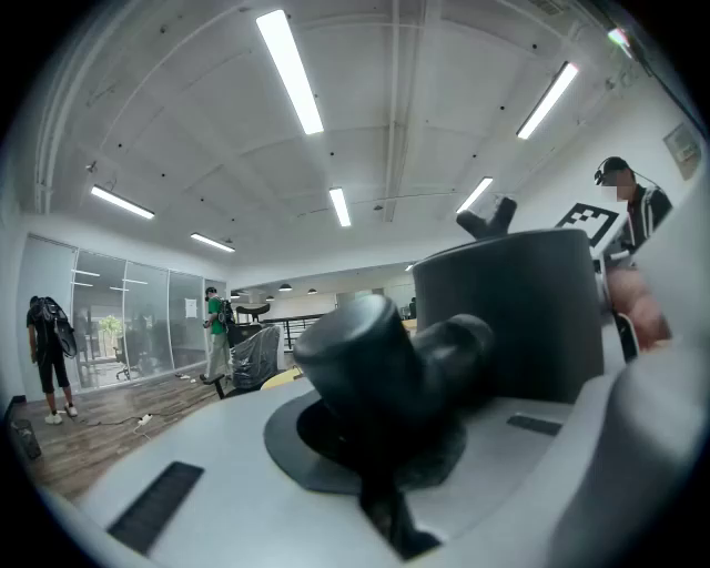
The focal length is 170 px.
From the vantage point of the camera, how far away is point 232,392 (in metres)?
1.118

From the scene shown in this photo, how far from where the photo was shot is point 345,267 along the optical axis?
452.2 centimetres

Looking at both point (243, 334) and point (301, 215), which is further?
point (301, 215)

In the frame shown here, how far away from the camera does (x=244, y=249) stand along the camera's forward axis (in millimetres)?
4862

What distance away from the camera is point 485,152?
2.085 meters

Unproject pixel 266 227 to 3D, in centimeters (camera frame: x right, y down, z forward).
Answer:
(-262.8, -167.0, 447.7)

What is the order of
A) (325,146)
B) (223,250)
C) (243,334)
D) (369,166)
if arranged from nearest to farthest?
(243,334) → (325,146) → (369,166) → (223,250)

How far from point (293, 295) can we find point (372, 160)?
4948 millimetres

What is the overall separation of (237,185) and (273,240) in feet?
6.918

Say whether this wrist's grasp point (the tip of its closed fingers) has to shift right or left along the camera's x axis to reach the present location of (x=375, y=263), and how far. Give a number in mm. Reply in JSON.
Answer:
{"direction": "right", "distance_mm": 525}

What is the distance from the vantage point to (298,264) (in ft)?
15.319

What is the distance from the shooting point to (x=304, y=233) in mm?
4690

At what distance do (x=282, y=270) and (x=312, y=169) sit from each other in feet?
9.717

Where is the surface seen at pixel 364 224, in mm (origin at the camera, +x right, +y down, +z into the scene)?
(245, -1677, 4534)

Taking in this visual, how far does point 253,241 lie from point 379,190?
412.3cm

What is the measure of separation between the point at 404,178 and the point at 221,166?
353.4cm

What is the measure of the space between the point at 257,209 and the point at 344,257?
2.601 m

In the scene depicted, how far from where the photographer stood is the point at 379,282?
5792 mm

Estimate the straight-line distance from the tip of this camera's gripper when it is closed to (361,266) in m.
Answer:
4.401

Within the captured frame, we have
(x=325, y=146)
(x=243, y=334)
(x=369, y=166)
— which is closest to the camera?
(x=243, y=334)

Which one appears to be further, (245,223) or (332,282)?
(332,282)

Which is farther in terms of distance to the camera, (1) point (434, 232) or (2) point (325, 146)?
(1) point (434, 232)

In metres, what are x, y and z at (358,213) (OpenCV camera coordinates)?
(0.084, -1.853, 4.173)

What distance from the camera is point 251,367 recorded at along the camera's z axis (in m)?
1.256

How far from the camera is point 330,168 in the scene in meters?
2.777

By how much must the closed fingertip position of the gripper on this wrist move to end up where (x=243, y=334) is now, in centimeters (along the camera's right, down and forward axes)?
(-107.4, 42.5, 127.4)

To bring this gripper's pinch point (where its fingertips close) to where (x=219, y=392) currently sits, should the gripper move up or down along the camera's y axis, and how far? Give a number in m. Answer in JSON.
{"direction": "down", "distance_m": 0.819}
